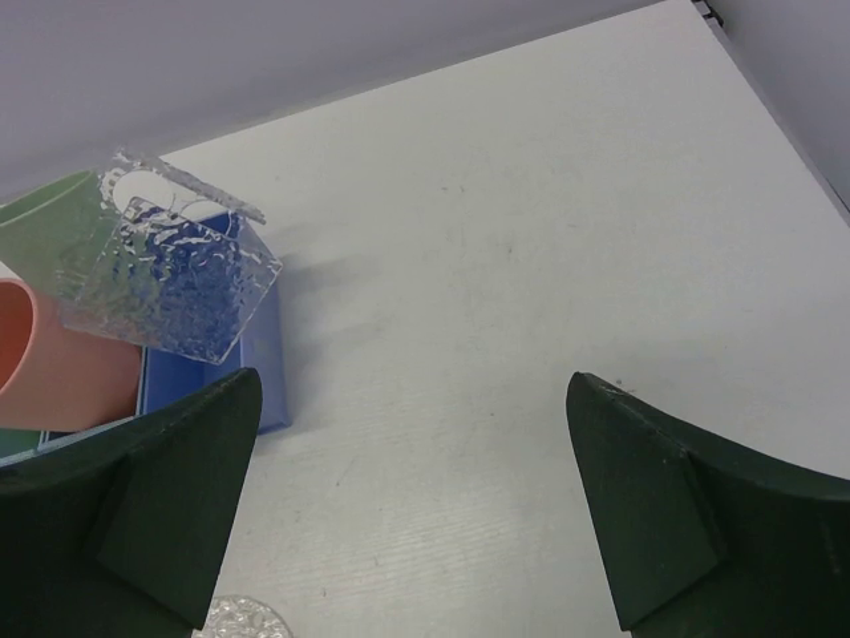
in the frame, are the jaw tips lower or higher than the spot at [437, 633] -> higher
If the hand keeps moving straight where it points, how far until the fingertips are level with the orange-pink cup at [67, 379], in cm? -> 8.8 centimetres
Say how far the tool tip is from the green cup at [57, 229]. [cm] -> 31.6 centimetres
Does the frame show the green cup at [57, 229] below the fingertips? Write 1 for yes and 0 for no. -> 0
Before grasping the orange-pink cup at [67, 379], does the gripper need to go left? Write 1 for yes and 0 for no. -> 1
